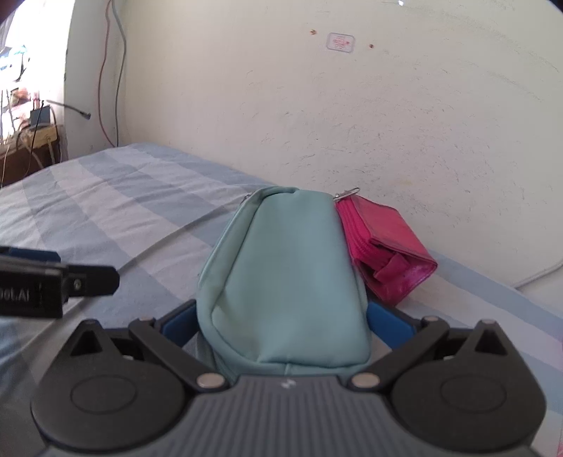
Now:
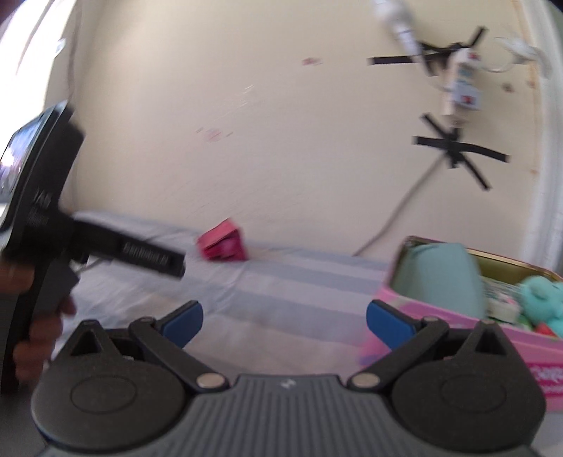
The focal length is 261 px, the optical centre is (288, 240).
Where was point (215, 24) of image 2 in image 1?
out of view
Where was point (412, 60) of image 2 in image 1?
out of view
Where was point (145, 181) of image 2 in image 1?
[212, 100]
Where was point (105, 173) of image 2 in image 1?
[153, 87]
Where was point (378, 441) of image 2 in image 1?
on the gripper
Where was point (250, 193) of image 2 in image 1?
[403, 150]
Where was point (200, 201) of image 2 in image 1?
[307, 143]
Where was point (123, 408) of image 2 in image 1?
on the gripper
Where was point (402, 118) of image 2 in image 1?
out of view
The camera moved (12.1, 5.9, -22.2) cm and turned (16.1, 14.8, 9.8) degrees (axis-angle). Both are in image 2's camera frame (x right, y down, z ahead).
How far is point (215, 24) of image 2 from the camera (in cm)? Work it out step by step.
Match in image 1: out of view, so can't triangulate
Depth by eye ~ 42.7 cm
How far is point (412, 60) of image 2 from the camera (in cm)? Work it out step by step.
Match in image 1: out of view, so can't triangulate
Depth by eye ~ 38.5 cm
